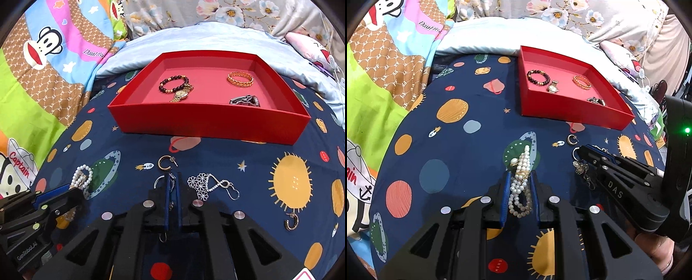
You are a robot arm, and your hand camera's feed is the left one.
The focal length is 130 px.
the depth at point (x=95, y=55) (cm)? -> Roughly 39.6 centimetres from the viewpoint.
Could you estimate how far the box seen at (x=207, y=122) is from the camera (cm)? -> The depth is 13.2 centimetres.
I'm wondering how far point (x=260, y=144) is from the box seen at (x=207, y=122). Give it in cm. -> 7.0 centimetres
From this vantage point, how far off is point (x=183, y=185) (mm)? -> Estimated at 99 millimetres.
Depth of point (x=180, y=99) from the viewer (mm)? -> About 205 millimetres.
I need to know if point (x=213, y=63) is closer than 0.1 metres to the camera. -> No.
